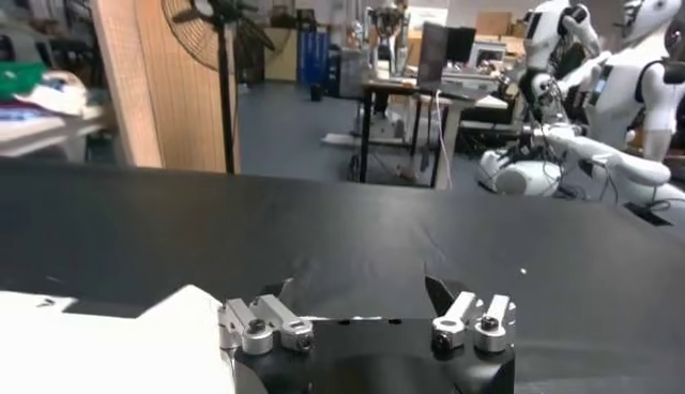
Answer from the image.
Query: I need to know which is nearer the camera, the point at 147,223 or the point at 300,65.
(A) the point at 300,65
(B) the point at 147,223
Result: (B) the point at 147,223
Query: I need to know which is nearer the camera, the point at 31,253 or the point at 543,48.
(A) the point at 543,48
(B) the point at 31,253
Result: (B) the point at 31,253
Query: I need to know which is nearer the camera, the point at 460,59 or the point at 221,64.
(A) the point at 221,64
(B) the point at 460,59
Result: (A) the point at 221,64
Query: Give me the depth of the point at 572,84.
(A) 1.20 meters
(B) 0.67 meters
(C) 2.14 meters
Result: (C) 2.14 meters
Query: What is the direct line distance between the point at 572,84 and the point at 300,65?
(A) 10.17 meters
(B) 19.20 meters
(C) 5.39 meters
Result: (C) 5.39 meters
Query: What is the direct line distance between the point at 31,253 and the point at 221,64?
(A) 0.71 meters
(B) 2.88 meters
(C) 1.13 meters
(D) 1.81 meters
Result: (C) 1.13 meters
